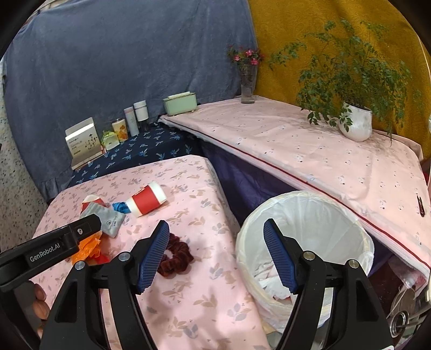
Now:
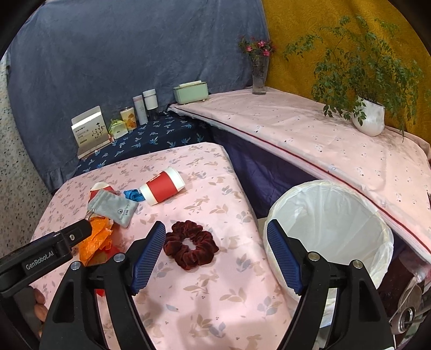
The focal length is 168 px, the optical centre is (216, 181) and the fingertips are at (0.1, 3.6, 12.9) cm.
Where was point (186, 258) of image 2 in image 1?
[164, 266]
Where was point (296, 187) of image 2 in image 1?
[272, 199]
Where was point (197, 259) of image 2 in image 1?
[173, 267]
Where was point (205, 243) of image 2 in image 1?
[181, 253]
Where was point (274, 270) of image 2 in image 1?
[246, 279]
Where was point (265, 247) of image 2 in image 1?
[236, 257]
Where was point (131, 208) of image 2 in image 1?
[119, 220]
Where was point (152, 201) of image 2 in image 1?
[137, 213]
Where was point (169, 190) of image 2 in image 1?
[152, 203]
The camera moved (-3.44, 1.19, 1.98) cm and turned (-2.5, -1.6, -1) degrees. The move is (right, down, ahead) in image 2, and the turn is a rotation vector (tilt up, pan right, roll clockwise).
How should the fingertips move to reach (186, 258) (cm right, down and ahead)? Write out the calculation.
Same point in image 1: (164, 266)
Lens distortion: too large to triangulate
Estimated depth ≈ 20.9 cm
Right of the camera ≈ -4.1 cm
Down from the camera ≈ 10.6 cm
From the fingertips = (right, down, depth) - fingertips = (-4.1, 10.6, 20.9) - (0.1, 3.6, 12.9) = (-4.2, 7.0, 8.0) cm
Between the fingers? no
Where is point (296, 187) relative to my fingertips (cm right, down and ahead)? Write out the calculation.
Same point in image 1: (272, 199)
Lens distortion: too large to triangulate
Estimated depth ≈ 29.7 cm
Right of the camera ≈ 15.3 cm
Down from the camera ≈ 1.2 cm
From the fingertips = (right, down, depth) - fingertips = (15.3, 1.2, 29.7) - (0.1, 3.6, 12.9) = (15.2, -2.4, 16.8) cm
Between the fingers? no
